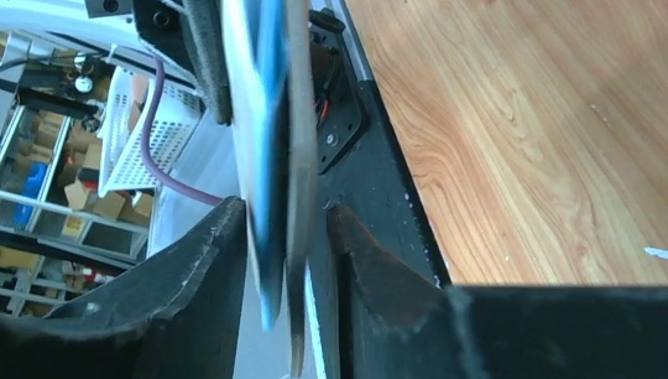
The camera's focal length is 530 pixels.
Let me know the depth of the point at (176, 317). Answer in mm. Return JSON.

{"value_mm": 75}

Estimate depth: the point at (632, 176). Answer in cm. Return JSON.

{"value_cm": 23.8}

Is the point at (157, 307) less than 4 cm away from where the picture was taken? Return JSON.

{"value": false}

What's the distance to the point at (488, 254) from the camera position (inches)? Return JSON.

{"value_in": 11.6}

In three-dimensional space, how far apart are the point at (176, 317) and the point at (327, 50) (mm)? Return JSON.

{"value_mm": 450}

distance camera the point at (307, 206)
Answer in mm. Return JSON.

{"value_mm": 112}

